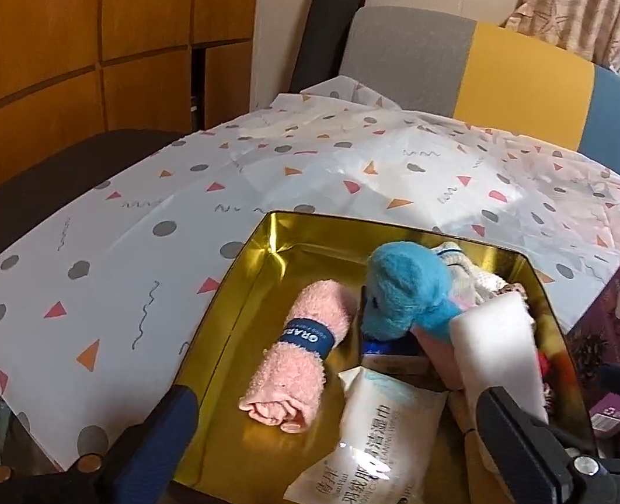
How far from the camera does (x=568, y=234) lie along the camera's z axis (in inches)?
21.26

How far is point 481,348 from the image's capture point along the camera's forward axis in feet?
0.55

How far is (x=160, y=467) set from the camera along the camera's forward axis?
7.7 centimetres

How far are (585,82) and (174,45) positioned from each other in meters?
1.27

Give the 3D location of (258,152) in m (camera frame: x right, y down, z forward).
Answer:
(-0.091, -0.174, 0.605)

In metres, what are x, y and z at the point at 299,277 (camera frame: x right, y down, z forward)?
(-0.011, 0.026, 0.359)

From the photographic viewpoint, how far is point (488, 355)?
167 millimetres

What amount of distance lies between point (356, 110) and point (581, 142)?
65.4cm

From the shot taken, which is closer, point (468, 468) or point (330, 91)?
point (468, 468)

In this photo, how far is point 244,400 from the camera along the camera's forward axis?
0.21 meters

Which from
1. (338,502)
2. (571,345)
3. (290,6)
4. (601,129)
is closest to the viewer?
(338,502)

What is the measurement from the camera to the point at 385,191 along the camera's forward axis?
1.672 ft

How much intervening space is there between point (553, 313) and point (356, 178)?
13.96 inches

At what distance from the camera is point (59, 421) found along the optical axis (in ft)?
0.68

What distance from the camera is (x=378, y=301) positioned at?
0.762 ft

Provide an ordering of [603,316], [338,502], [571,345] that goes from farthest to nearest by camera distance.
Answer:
[571,345]
[603,316]
[338,502]

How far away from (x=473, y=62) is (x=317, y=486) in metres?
1.07

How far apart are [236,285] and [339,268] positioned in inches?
4.71

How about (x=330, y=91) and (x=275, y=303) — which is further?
(x=330, y=91)

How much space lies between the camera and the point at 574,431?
18.1 cm

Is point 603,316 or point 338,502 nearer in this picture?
point 338,502

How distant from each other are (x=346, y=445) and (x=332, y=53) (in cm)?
119.2

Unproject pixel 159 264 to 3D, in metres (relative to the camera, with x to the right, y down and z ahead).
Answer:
(-0.164, 0.011, 0.367)
